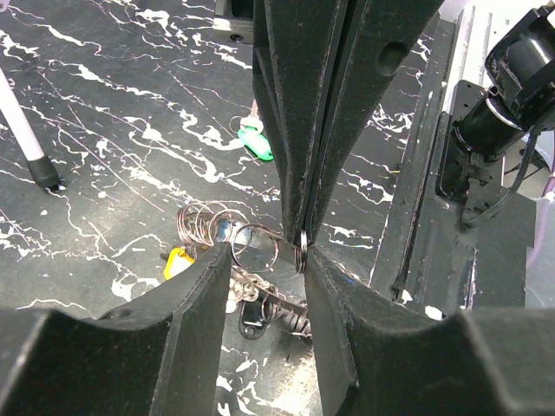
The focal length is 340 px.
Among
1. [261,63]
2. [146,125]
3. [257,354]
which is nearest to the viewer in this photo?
[261,63]

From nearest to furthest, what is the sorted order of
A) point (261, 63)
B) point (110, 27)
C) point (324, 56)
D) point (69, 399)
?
point (69, 399) < point (324, 56) < point (261, 63) < point (110, 27)

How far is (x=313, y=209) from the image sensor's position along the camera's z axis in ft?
0.430

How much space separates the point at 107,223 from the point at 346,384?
280 millimetres

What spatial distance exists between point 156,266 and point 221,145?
0.461 ft

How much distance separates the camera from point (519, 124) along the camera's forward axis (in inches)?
13.34

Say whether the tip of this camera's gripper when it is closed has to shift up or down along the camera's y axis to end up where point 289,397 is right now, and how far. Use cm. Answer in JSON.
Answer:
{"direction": "down", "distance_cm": 12.5}

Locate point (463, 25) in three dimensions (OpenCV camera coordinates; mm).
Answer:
(303, -292, 528)

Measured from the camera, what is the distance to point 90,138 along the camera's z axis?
0.333 meters

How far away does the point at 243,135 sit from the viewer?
36.1cm

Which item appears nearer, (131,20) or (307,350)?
(307,350)

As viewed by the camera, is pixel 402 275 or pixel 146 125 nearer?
pixel 402 275

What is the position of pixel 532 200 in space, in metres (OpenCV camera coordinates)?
(0.303, -0.012, 0.389)

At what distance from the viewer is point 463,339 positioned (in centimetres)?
3.4

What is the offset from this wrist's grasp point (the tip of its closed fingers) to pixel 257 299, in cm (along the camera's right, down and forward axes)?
(-0.9, 5.6, 13.6)

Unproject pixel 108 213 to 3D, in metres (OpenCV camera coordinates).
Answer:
(-0.145, 0.003, 0.302)

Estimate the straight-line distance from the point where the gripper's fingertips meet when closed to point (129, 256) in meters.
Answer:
0.183

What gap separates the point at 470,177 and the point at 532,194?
8.6 cm

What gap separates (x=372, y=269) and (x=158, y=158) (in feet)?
0.765

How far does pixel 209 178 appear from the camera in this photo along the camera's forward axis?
0.333m

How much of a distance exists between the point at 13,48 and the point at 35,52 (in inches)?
0.88

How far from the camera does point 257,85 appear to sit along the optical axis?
15.2 centimetres

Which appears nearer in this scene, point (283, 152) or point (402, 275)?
point (283, 152)

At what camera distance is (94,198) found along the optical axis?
1.003ft

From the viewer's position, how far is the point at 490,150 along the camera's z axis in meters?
0.382

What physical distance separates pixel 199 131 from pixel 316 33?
28.4 cm

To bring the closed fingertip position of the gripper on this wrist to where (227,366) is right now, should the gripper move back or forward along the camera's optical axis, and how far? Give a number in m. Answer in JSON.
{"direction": "forward", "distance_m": 0.113}
